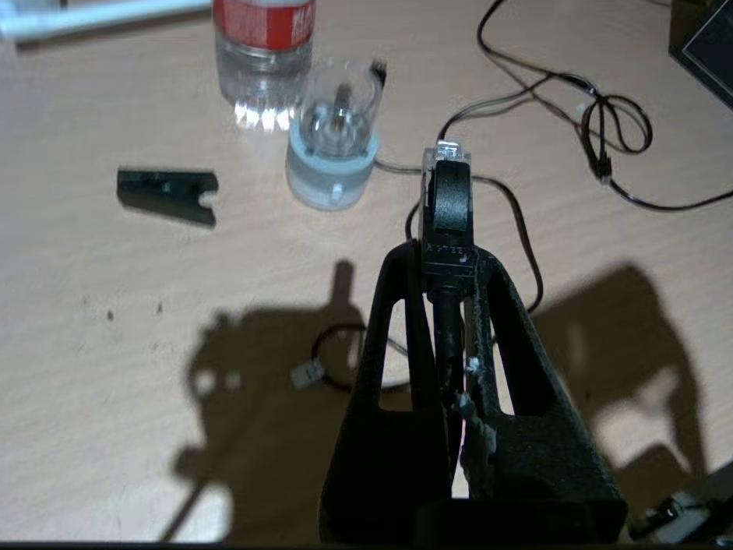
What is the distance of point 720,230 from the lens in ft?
1.390

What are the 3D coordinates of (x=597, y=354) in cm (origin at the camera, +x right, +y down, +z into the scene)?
(16.4, 5.7, 34.9)

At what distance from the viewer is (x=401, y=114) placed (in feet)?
1.439

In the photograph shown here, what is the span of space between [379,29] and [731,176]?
0.364 meters

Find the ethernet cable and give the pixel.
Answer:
(308,374)

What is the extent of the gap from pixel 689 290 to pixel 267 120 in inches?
14.00

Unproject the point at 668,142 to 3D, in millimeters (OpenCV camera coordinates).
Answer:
(291, -128, 469)

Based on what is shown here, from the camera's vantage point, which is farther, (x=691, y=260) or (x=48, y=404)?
(x=691, y=260)

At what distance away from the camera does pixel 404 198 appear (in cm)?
38.6

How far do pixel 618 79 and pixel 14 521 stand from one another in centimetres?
59.3

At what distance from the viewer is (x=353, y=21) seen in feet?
1.614

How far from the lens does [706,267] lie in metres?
0.401

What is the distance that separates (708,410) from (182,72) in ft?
1.523

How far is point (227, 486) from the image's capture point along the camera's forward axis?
10.78 inches

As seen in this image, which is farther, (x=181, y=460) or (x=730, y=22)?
(x=730, y=22)

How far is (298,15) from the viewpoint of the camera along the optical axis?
322 mm

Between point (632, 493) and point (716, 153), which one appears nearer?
point (632, 493)

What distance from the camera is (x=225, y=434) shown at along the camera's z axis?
287mm
